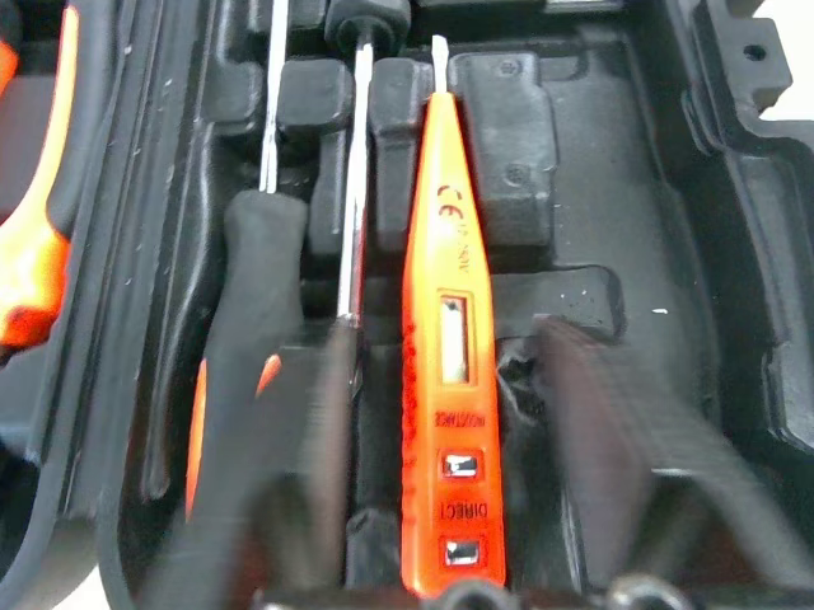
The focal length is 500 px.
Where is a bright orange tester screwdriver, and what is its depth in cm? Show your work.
Pixel: (438, 369)
Endpoints: (402, 318), (492, 315)
Size in pixels = sqrt((492 - 402)^2 + (318 - 315)^2) = 90 px
True size ≈ 1.9 cm
Depth = focal length * true size / size in pixels = 500 * 1.9 / 90 = 10.6 cm
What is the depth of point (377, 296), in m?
0.12
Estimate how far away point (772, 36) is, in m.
0.11
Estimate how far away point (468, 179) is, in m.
0.11
